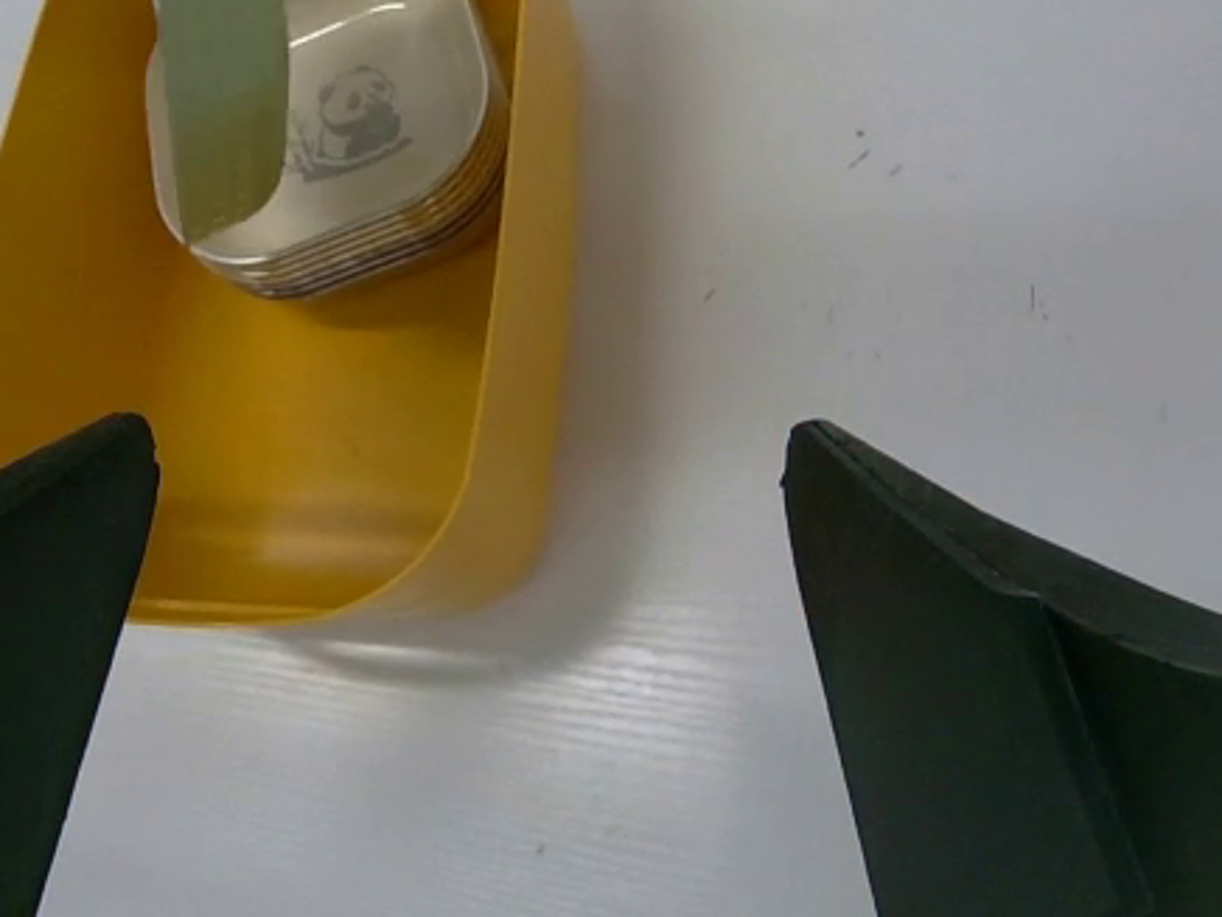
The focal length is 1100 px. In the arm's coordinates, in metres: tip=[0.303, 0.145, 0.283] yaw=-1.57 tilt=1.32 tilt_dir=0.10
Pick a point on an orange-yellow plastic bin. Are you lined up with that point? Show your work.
Orange-yellow plastic bin: at (354, 438)
Where the gripper would land if lowered straight down: (760, 666)
Offset right in the picture: about -0.157 m
Offset up in the picture: about 0.093 m
Picture right, in the arm's axes = (cos(yaw), sin(yaw)) = (cos(-1.57), sin(-1.57)) = (0.001, -1.000)
Picture up, in the arm's axes = (-sin(yaw), cos(yaw)) = (1.000, 0.001)
Move = offset right * picture right + offset up * picture up = -0.157 * (0.001, -1.000) + 0.093 * (1.000, 0.001) = (0.093, 0.157) m
Goal = tip + move = (0.303, 0.145) + (0.093, 0.157) = (0.396, 0.302) m
Distance to move = sqrt(0.093^2 + 0.157^2) = 0.182 m
Lined up (within 0.02 m)? 0.182 >= 0.02, so no
